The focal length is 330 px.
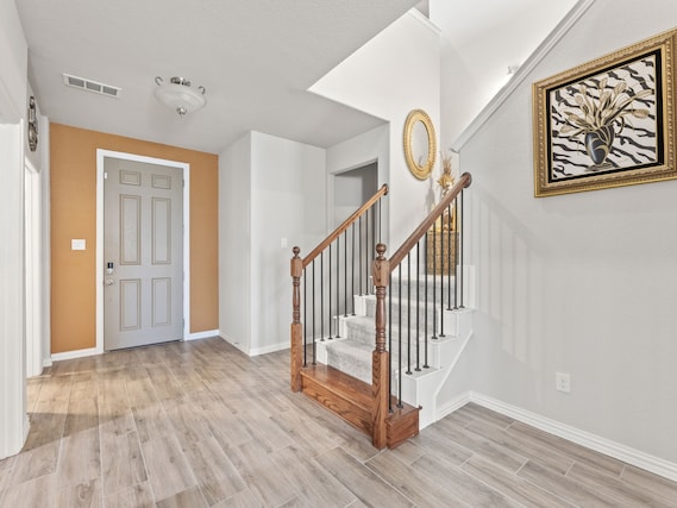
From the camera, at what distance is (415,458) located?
1890 millimetres

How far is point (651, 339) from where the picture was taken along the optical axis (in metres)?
1.81

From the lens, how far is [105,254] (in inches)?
149

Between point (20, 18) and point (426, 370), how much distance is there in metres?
3.30

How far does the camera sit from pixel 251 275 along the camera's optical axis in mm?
3779

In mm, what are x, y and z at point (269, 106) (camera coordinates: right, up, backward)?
(-654, 1394, -3138)

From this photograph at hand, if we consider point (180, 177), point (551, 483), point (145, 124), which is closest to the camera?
point (551, 483)

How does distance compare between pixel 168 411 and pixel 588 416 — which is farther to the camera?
pixel 168 411

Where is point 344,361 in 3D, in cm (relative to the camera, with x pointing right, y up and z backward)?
(5, -88, -274)

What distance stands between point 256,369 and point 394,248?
187 cm

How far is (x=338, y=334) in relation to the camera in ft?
10.4

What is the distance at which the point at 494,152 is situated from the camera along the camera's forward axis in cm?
249

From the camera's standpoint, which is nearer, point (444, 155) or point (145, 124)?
point (145, 124)

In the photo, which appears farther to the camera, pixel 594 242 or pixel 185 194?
pixel 185 194

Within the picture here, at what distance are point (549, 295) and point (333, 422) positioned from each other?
5.50 feet

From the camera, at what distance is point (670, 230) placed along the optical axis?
1.75 m

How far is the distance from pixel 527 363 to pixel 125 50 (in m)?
3.47

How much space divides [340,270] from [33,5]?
138 inches

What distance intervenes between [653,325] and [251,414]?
8.30ft

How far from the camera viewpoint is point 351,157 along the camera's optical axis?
4.00m

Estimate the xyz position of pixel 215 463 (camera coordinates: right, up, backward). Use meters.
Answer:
(-0.68, -1.17, -1.85)

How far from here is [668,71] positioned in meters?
1.73

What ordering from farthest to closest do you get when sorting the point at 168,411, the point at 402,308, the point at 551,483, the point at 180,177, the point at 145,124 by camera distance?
1. the point at 180,177
2. the point at 145,124
3. the point at 402,308
4. the point at 168,411
5. the point at 551,483
